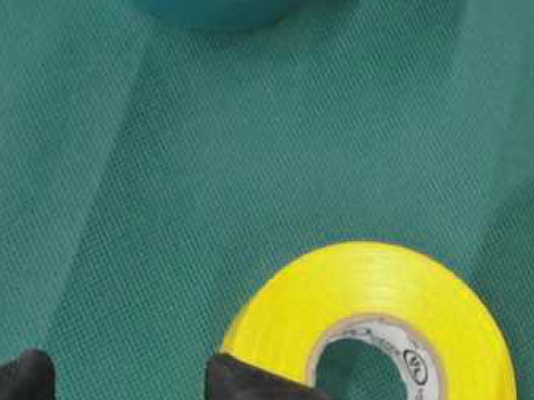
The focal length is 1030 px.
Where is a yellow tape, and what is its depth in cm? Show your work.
Position in the image: (386, 297)
Edges: (269, 281), (514, 383)
Span in the image = √((514 - 269)² + (383 - 281)²) = 265 px
True span ≈ 6.8 cm
Depth = focal length × true span / span in the image = 1030 × 6.8 / 265 = 26.4 cm
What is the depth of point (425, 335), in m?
0.260
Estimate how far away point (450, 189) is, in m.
0.290
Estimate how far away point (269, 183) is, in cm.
28.0
